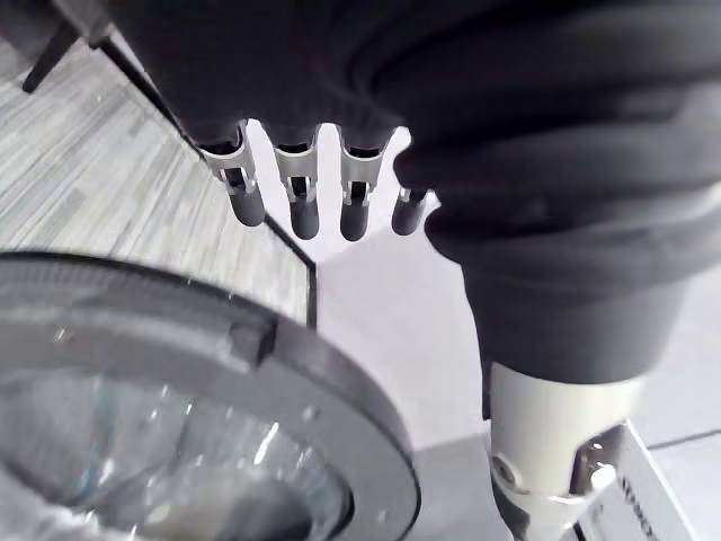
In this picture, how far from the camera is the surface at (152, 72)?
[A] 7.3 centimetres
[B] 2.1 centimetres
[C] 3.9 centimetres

[A] 7.3 centimetres

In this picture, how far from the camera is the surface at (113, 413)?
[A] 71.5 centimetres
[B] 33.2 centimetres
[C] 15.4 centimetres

[C] 15.4 centimetres

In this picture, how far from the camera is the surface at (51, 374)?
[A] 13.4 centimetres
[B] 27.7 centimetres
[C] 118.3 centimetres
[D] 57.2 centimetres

[A] 13.4 centimetres

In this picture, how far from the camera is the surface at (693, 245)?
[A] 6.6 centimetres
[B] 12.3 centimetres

[A] 6.6 centimetres

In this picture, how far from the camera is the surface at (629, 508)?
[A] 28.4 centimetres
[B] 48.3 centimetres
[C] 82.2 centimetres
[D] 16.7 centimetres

[A] 28.4 centimetres

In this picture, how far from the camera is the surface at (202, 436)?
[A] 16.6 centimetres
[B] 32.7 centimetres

[A] 16.6 centimetres

